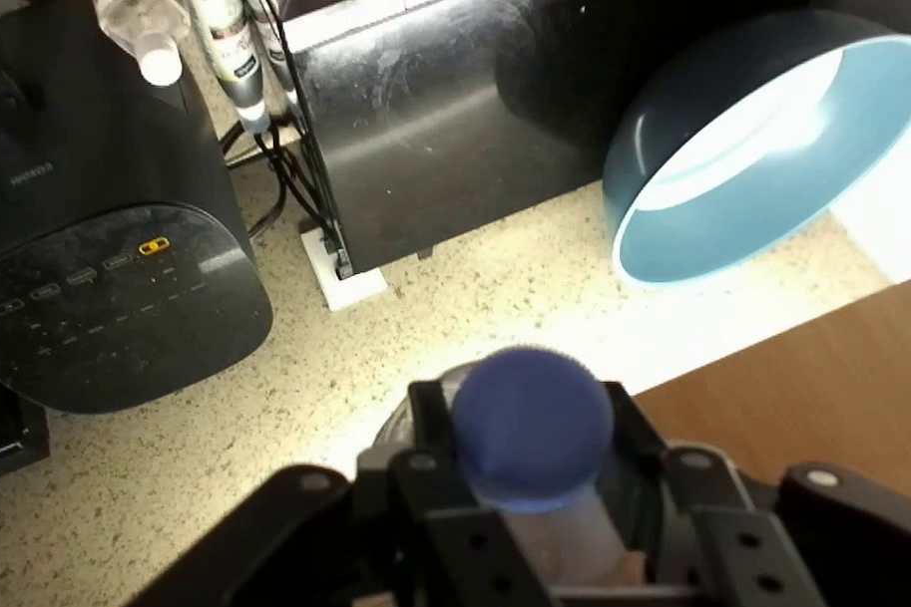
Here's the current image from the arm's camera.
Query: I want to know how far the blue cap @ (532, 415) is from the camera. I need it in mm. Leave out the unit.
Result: 142
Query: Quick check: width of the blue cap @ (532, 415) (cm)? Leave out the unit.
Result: 3.0
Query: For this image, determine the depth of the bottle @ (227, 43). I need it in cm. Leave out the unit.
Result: 75.1
